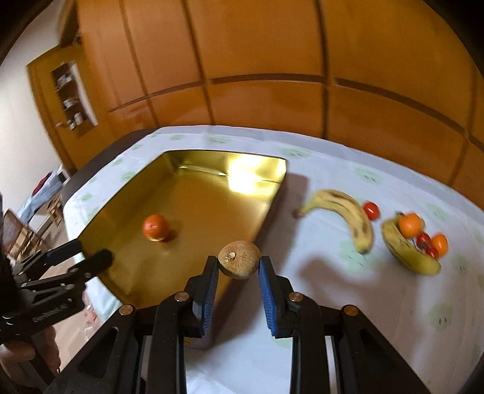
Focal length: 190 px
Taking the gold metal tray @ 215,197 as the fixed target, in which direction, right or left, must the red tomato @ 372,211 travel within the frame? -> left
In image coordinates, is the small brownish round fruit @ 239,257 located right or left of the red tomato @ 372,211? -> left
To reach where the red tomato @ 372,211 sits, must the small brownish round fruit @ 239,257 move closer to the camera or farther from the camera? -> farther
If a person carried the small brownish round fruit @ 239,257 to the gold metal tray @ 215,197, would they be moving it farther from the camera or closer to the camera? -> farther
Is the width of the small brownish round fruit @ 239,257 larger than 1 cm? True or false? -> true
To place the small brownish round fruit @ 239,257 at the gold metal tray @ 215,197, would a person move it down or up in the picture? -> up
